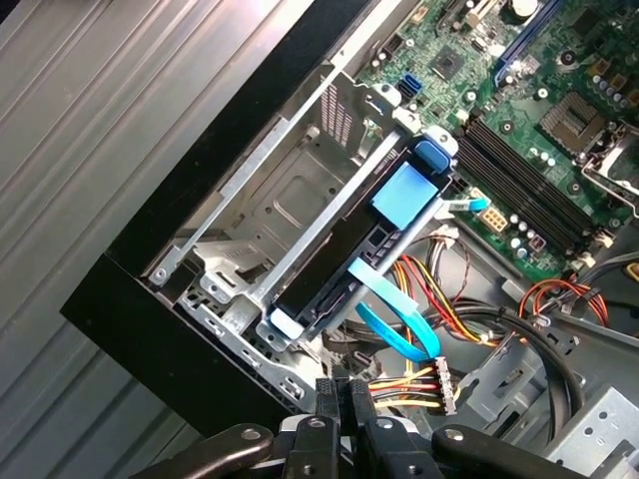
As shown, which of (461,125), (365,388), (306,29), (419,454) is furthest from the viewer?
(461,125)

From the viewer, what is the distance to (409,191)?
0.188m

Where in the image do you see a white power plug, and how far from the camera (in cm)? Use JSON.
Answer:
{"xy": [439, 383], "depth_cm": 16.7}

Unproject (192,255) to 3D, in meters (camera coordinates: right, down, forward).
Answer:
(-0.062, 0.005, 0.190)

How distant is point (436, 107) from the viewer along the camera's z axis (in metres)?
0.325

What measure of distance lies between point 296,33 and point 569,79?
272 millimetres

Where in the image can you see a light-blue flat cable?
[416,324]

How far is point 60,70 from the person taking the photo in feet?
1.157

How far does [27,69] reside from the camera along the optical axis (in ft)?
1.158

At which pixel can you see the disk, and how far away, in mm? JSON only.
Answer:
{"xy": [339, 263], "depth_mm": 194}

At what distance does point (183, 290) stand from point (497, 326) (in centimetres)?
26.7

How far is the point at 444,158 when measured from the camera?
7.10 inches

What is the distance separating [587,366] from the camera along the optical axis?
254mm

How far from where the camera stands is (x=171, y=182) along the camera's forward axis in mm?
173

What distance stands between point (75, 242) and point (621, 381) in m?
0.427

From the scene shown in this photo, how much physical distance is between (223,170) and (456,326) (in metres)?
0.208

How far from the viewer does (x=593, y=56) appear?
0.323 metres

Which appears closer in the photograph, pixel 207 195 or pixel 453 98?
pixel 207 195

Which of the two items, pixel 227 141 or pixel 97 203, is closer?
pixel 227 141

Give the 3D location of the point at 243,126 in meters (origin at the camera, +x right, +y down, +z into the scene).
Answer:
(-0.033, -0.052, 0.172)
